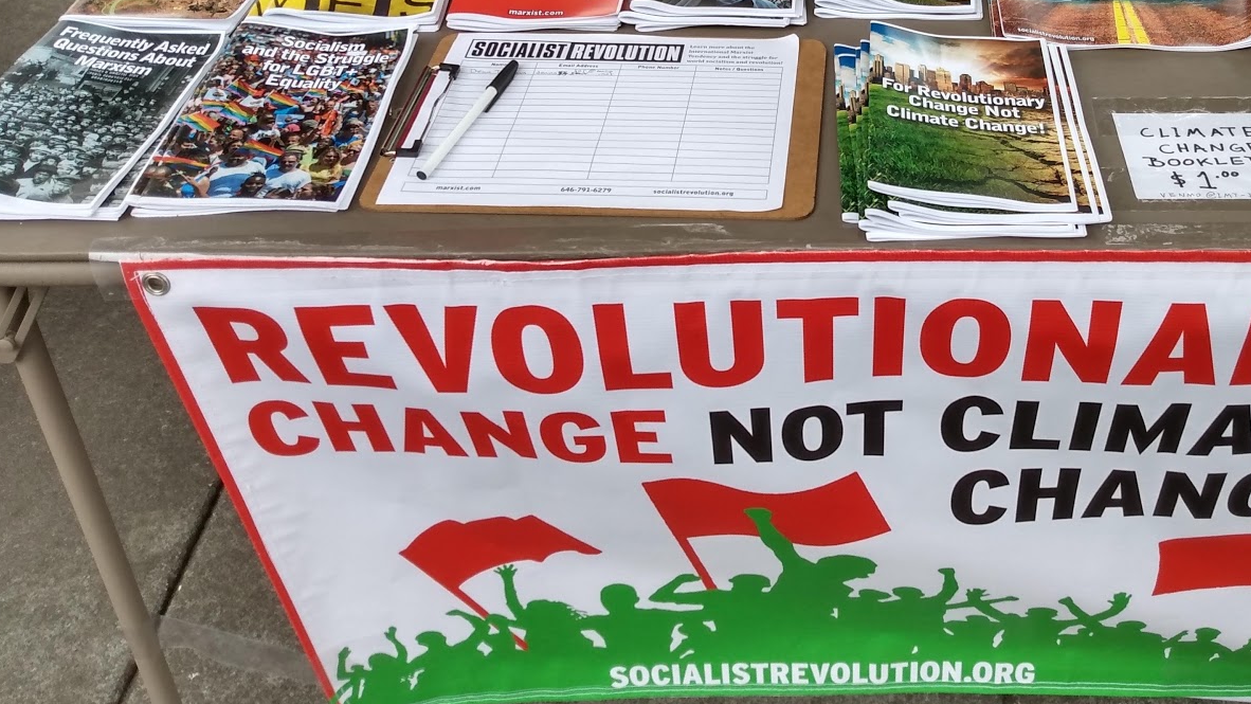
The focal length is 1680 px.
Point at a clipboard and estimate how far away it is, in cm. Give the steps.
Position in the image: (794, 156)
Endpoints: (370, 162), (817, 145)
Size in pixels = √((817 − 370)² + (162 − 145)²) = 447 px
Actual size ≈ 30.3 cm
Distance from the camera = focal length × actual size ÷ size in pixels = 1680 × 30.3 ÷ 447 = 113.9 cm
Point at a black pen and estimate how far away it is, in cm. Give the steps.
Position in the image: (470, 119)
Endpoints: (419, 178), (518, 62)
Size in pixels = √((518 − 419)² + (178 − 62)²) = 153 px
Actual size ≈ 10.4 cm
Distance from the camera = focal length × actual size ÷ size in pixels = 1680 × 10.4 ÷ 153 = 114.2 cm
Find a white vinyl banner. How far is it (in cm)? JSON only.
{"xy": [814, 466], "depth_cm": 114.6}
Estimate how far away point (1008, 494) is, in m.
1.168
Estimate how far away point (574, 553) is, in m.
1.207
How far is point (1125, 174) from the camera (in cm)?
109.5
